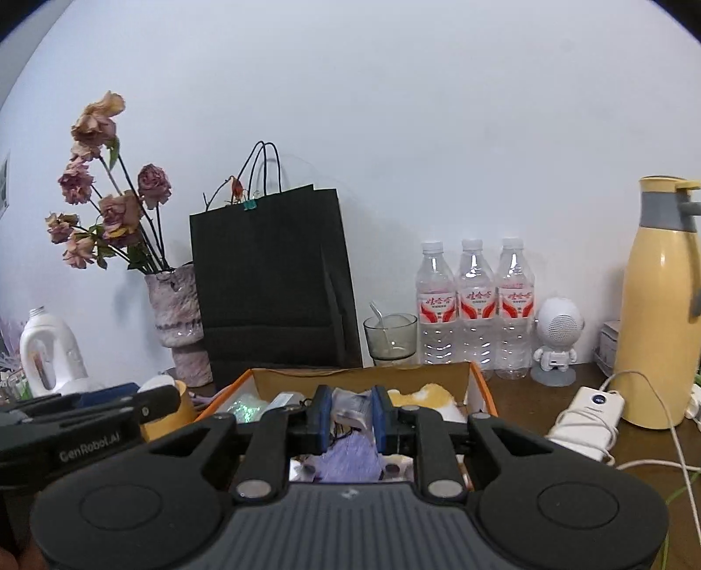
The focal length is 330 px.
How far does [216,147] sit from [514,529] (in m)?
0.697

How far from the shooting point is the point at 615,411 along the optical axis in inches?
11.08

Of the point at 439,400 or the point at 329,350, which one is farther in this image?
the point at 329,350

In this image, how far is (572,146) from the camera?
1.275 feet

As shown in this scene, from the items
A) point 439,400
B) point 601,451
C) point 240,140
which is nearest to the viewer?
point 601,451

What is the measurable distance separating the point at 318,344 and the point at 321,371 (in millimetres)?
42

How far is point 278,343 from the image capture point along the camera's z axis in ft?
1.645

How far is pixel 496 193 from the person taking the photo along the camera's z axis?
0.453 meters

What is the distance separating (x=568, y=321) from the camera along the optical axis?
0.413m

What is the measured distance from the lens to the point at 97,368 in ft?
2.952

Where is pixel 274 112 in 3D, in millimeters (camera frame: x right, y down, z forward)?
(-143, -373, 500)

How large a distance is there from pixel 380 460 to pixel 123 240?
20.42 inches

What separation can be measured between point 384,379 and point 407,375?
3.3cm

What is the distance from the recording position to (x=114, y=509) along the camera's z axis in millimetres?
40

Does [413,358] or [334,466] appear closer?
[334,466]

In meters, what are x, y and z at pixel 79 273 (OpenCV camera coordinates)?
(-0.907, -0.140, 0.793)

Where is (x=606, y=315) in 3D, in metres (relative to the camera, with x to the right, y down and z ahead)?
(0.453, -0.002, 0.452)

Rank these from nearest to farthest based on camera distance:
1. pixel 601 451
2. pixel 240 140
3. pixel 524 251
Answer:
pixel 601 451 → pixel 524 251 → pixel 240 140

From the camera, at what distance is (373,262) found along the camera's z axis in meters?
0.542

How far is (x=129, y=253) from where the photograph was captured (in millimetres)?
522

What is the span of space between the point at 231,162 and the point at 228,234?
0.183 meters

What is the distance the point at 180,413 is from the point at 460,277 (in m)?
0.457
